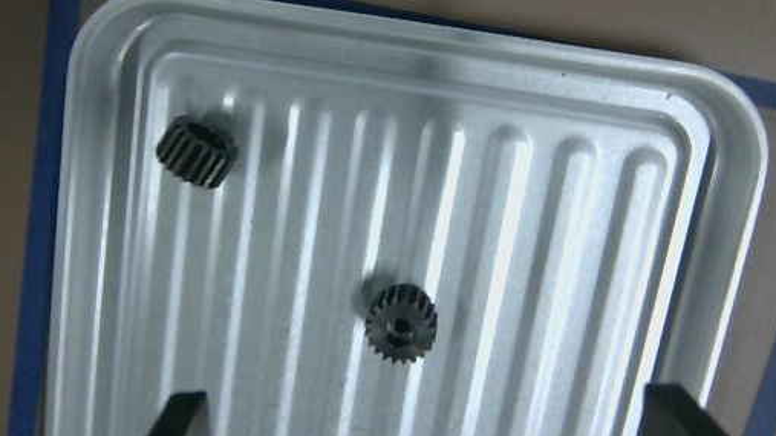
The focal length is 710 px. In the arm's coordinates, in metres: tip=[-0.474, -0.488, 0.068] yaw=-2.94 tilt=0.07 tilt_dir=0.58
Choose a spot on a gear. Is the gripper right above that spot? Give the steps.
Gear: at (403, 323)
Going straight down, the gripper lands at: (421, 315)
Offset right in the picture ≈ -0.005 m
Offset up in the picture ≈ -0.005 m
Picture right, in the arm's axes = (cos(yaw), sin(yaw)) = (cos(-2.94), sin(-2.94)) = (-0.980, -0.200)
Picture up, in the arm's axes = (-sin(yaw), cos(yaw)) = (0.200, -0.980)
Move = offset right × picture right + offset up × picture up = -0.005 × (-0.980, -0.200) + (-0.005) × (0.200, -0.980) = (0.004, 0.006) m
New position = tip + move = (-0.474, -0.488) + (0.004, 0.006) = (-0.470, -0.482) m
Length of the move = √(0.004² + 0.006²) = 0.007 m
Lined up (within 0.02 m)? 0.007 < 0.02, so yes
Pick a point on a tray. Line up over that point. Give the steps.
Tray: at (727, 179)
Going straight down, the gripper lands at: (421, 315)
Offset right in the picture ≈ 0.090 m
Offset up in the picture ≈ 0.039 m
Picture right, in the arm's axes = (cos(yaw), sin(yaw)) = (cos(-2.94), sin(-2.94)) = (-0.980, -0.200)
Picture up, in the arm's axes = (-sin(yaw), cos(yaw)) = (0.200, -0.980)
Move = offset right × picture right + offset up × picture up = 0.090 × (-0.980, -0.200) + 0.039 × (0.200, -0.980) = (-0.080, -0.056) m
New position = tip + move = (-0.474, -0.488) + (-0.080, -0.056) = (-0.554, -0.544) m
Length of the move = √((-0.080)² + (-0.056)²) = 0.098 m
Lined up before moving (within 0.02 m)? 0.098 ≥ 0.02, so no
